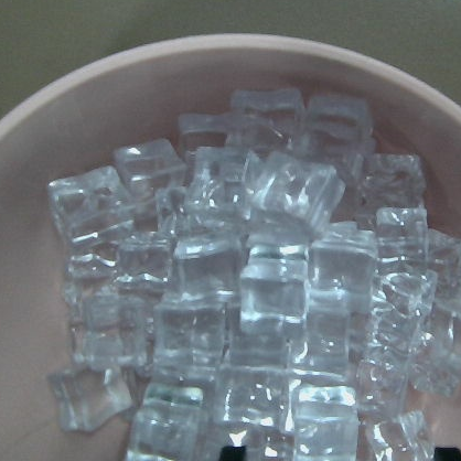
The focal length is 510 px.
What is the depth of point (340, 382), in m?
0.19
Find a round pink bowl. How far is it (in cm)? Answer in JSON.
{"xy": [3, 331], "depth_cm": 18.4}
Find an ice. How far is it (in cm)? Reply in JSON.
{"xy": [89, 395], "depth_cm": 20.3}
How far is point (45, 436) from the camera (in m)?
0.20
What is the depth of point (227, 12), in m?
0.22
